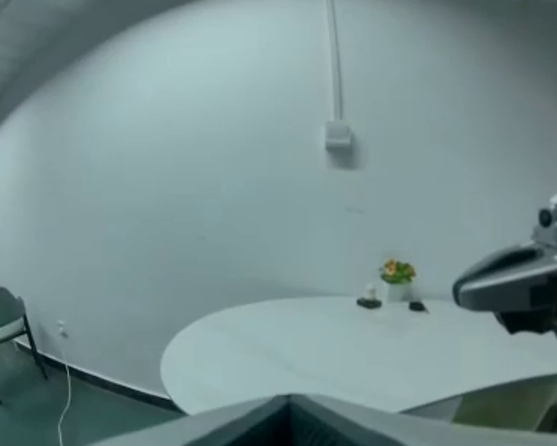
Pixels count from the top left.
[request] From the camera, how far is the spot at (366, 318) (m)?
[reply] 0.58 meters
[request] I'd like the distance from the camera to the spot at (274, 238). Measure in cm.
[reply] 83 centimeters
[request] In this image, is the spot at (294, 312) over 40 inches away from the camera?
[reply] no
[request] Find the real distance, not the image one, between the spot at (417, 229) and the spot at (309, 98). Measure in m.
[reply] 0.61 meters
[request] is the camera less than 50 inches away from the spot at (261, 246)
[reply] yes
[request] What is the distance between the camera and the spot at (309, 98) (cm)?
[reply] 82 centimeters
